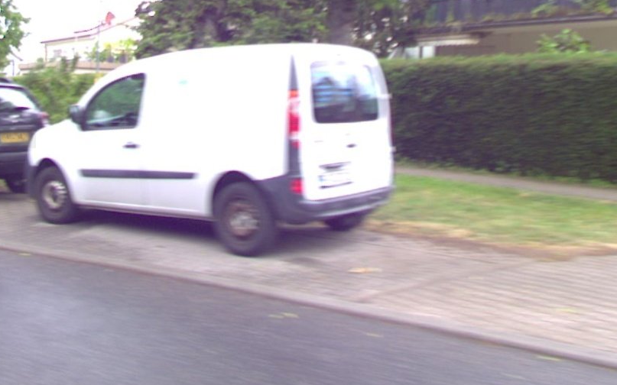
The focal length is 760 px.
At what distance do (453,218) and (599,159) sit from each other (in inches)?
202

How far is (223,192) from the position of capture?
692 centimetres

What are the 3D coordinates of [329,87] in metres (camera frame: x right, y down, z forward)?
(0.17, -0.87, 6.49)

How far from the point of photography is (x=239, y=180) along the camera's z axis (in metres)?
6.55

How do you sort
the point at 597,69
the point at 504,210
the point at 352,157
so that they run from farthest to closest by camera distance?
the point at 597,69
the point at 504,210
the point at 352,157

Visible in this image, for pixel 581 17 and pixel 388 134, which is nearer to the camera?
pixel 388 134

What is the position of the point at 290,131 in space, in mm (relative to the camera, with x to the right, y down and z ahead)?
(-154, -483, 6216)

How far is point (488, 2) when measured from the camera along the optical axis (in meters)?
23.2

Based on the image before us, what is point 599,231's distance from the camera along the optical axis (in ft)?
24.7

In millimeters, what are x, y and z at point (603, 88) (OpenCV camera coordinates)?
(4441, -1573, 12020)

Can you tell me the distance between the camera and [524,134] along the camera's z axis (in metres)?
13.1

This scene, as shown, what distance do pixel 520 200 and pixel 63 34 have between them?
6379 centimetres

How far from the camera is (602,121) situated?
39.6 ft

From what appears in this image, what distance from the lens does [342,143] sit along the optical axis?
21.8 ft

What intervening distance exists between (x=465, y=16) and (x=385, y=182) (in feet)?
59.1

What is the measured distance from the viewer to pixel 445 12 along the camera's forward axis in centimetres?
2471

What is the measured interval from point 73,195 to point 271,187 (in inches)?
104

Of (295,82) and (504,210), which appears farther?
(504,210)

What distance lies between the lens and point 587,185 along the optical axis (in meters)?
11.4

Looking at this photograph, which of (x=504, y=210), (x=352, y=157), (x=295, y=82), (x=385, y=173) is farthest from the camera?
(x=504, y=210)

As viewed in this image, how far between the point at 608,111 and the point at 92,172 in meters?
8.05

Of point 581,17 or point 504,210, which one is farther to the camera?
point 581,17

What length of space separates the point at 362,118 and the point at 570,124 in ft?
21.7
